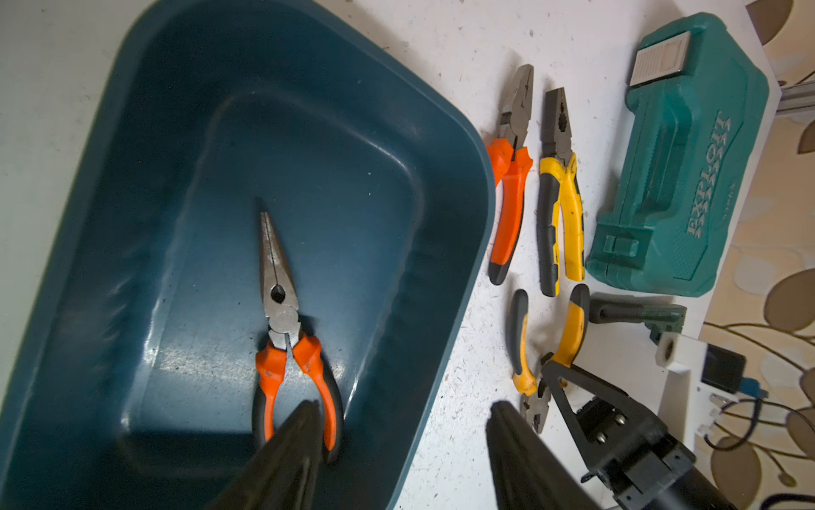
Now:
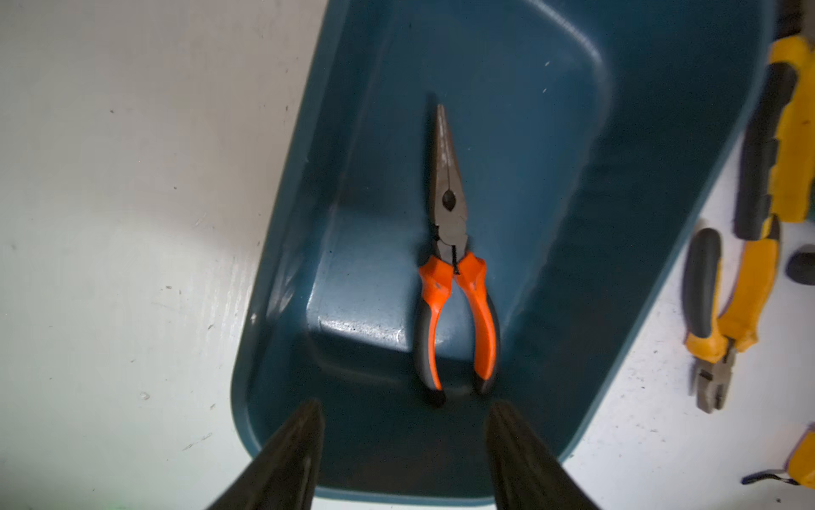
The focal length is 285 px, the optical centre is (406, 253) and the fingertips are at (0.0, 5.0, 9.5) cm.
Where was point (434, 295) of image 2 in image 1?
[267, 382]
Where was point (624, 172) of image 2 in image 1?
[432, 262]
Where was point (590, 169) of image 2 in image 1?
[413, 255]
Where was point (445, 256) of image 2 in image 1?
[278, 343]
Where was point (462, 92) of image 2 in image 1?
[291, 198]
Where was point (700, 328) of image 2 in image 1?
[517, 368]
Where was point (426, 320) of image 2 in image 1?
[262, 406]
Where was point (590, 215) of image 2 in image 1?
[412, 294]
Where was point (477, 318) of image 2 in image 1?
[319, 393]
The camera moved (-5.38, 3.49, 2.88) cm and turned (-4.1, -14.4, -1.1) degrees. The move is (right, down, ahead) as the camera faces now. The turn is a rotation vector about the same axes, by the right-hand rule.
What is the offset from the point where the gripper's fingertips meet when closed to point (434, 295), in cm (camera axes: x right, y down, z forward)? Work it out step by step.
In image 1: (267, 382)
Lens distortion: small
Without the rotation = (267, 382) rotated by (4.1, 14.4, 1.1) degrees = (348, 347)
Disparity in x = 348 - 434 = -86 px
Pixels from centre = 348 - 406 = -58 px
Depth = (focal length * move right - pixels from centre * move ahead) / disparity = (285 * (-5.38) - (-58) * 2.88) / (-86) = (-1533.3 - (-167.04)) / (-86) = -1366.26 / (-86) = 15.9 cm
Right of the camera = (x - centre x) * depth / focal length = (434 - 406) * 15.9 / 285 = 1.6 cm
Down from the camera = (y - centre y) * depth / focal length = (295 - 253) * 15.9 / 285 = 2.3 cm
From the fingertips = (right, down, depth) - fingertips = (1.6, 2.3, 15.9) - (0.0, 5.0, 9.5) = (1.6, -2.7, 6.4) cm
Between the fingers? no
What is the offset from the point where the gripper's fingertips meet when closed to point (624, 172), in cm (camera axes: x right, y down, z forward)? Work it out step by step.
In image 1: (432, 262)
Lens distortion: small
Without the rotation = (432, 262) rotated by (4.1, 14.4, 1.1) degrees = (508, 243)
Disparity in x = 508 - 624 = -116 px
Pixels from centre = 508 - 406 = 102 px
Depth = (focal length * move right - pixels from centre * move ahead) / disparity = (285 * (-5.38) - 102 * 2.88) / (-116) = (-1533.3 - 293.76) / (-116) = -1827.06 / (-116) = 15.8 cm
Right of the camera ~ 12.1 cm
Down from the camera ~ -4.2 cm
From the fingertips = (right, down, depth) - fingertips = (12.1, -4.2, 15.8) - (0.0, 5.0, 9.5) = (12.1, -9.2, 6.3) cm
Between the fingers? no
